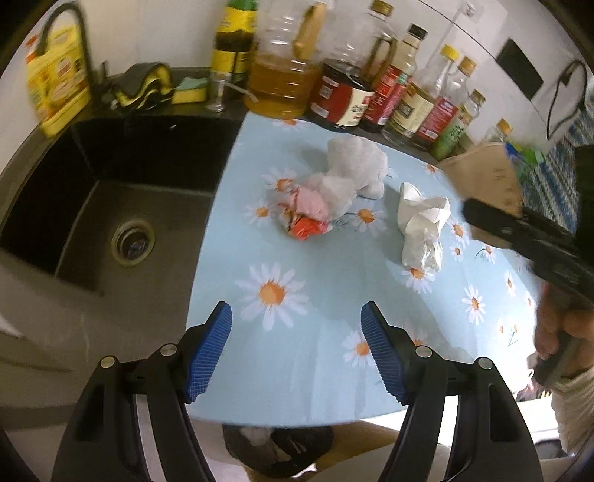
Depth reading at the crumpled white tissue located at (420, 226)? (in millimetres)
approximately 252 mm
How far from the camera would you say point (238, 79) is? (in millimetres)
approximately 311 mm
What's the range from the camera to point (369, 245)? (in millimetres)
approximately 264 mm
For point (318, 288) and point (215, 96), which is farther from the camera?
point (215, 96)
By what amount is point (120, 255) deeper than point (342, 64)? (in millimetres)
approximately 83 mm
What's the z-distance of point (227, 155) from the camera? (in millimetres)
approximately 377 mm
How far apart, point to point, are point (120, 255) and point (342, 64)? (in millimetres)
approximately 539 mm
